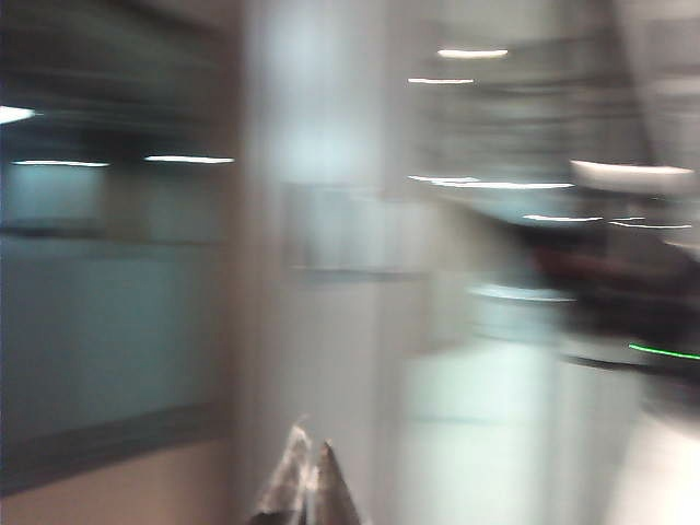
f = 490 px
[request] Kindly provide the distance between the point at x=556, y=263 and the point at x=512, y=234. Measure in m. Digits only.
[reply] 0.042
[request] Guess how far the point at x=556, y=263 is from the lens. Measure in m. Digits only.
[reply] 0.409
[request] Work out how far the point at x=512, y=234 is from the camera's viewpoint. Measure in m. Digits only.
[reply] 0.418
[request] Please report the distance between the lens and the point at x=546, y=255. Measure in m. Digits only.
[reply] 0.412
